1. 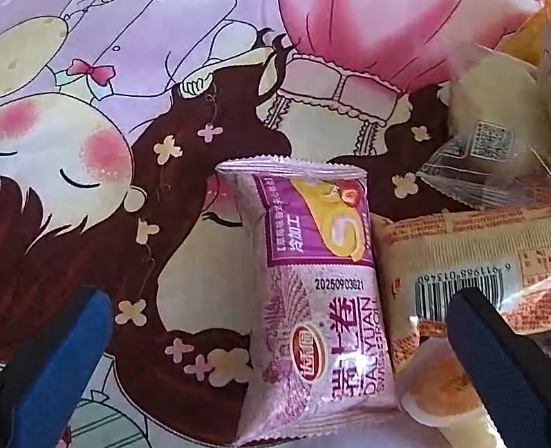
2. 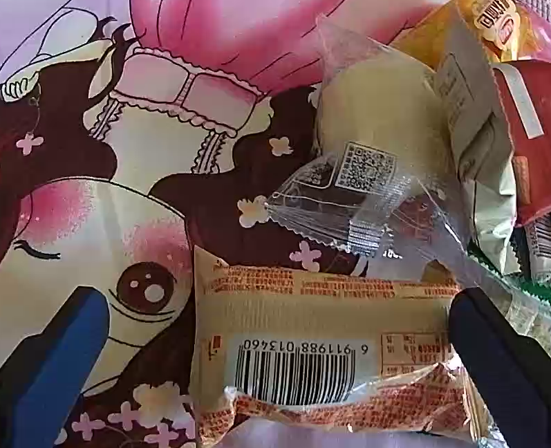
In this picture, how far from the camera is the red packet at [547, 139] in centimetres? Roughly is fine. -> 15
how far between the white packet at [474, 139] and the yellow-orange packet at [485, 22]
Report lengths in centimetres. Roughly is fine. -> 11
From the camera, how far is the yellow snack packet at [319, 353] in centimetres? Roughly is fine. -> 11
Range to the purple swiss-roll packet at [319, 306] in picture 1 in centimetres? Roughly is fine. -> 13
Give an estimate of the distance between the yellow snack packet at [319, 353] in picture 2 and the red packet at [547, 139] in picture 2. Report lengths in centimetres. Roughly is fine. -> 13
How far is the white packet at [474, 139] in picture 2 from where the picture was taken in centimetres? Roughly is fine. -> 11
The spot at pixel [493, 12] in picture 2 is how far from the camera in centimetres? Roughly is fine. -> 18
